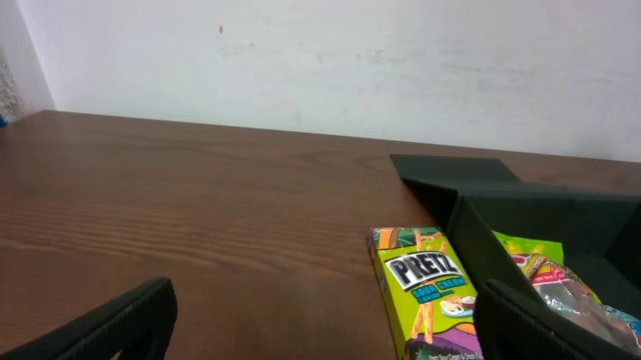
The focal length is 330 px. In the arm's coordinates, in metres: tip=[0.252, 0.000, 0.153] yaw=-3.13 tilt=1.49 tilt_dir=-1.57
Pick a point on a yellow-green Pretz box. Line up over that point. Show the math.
Yellow-green Pretz box: at (426, 286)
Spot straight below the gripper: below the image
Gap right in the image ≈ 0.099 m
Gap up in the image ≈ 0.126 m
Image right, in the arm's axes = (cos(yaw), sin(yaw)) = (cos(-3.13), sin(-3.13)) = (-1.000, -0.012)
Image up, in the arm's axes = (-sin(yaw), cos(yaw)) = (0.012, -1.000)
Move = gap right × image right + gap up × image up = 0.099 × (-1.000, -0.012) + 0.126 × (0.012, -1.000) = (-0.097, -0.127) m
Target = tip + move = (0.252, 0.000) + (-0.097, -0.127) = (0.155, -0.127) m
Length of the move = √((-0.097)² + (-0.127)²) = 0.160 m
Lined up already (within 0.02 m)? 0.160 ≥ 0.02, so no
